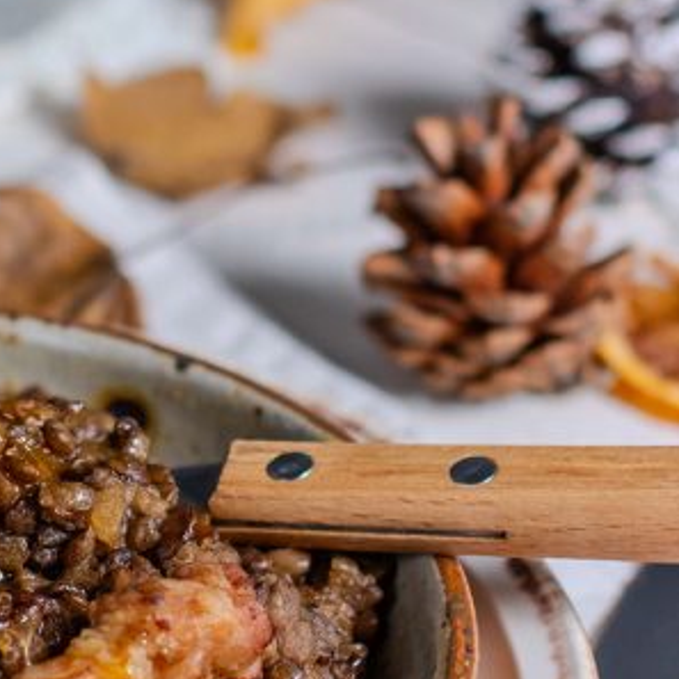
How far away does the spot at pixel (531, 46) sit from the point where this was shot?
56 centimetres.

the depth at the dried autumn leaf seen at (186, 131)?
57 centimetres.

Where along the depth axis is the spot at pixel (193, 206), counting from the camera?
55 centimetres.

